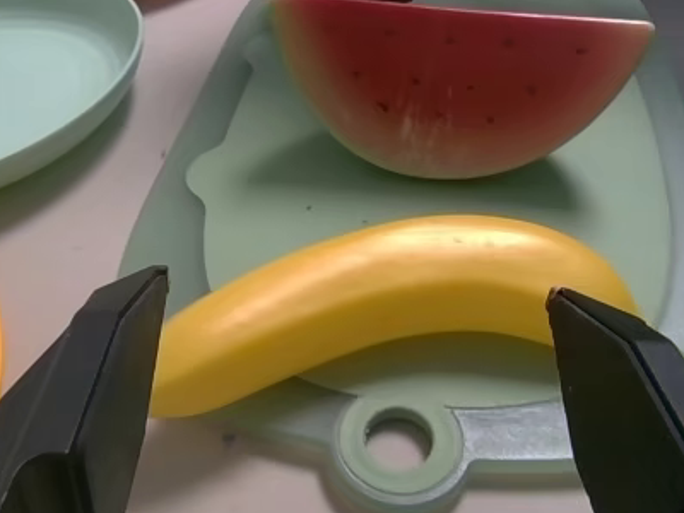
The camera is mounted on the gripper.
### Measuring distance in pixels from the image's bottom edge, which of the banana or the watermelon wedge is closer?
The banana

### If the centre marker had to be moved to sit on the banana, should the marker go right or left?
Right

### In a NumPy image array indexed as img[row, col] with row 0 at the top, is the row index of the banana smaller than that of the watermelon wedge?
No

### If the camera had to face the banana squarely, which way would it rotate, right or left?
Right

